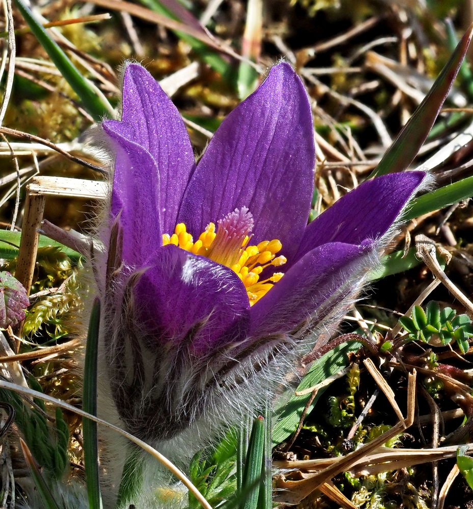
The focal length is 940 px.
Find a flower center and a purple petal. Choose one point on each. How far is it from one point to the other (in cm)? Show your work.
Flower center: pixel (234, 250), depth ≈ 13.4 cm
Purple petal: pixel (259, 164), depth ≈ 14.0 cm
Gap across the image ≈ 1.3 cm
Depth gap = 14.0 - 13.4 = 0.6 cm
Straight-line distance = √(gap across the image² + depth gap²) = √(1.3² + 0.6²) = 1.4 cm
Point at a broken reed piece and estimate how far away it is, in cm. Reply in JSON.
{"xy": [37, 213], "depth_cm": 14.3}
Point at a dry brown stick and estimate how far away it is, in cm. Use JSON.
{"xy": [349, 458], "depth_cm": 13.1}
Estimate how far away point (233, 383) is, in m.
0.120
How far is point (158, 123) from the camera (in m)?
0.131
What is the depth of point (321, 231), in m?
0.132
